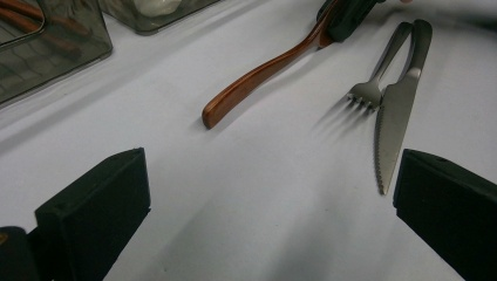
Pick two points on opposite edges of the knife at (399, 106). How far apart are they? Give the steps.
Actual size: about 2.0 cm
Endpoints: (382, 101), (410, 109)
Size in pixels = sqrt((410 - 382)^2 + (109 - 101)^2) = 29 px
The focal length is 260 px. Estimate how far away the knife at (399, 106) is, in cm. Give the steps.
Distance = focal length * actual size / size in pixels = 260 * 2.0 / 29 = 17.9 cm
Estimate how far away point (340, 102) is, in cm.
18.2
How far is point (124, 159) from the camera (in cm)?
7.8
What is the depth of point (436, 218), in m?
0.07
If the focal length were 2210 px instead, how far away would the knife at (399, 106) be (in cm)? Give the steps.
Distance = focal length * actual size / size in pixels = 2210 * 2.0 / 29 = 152.4 cm
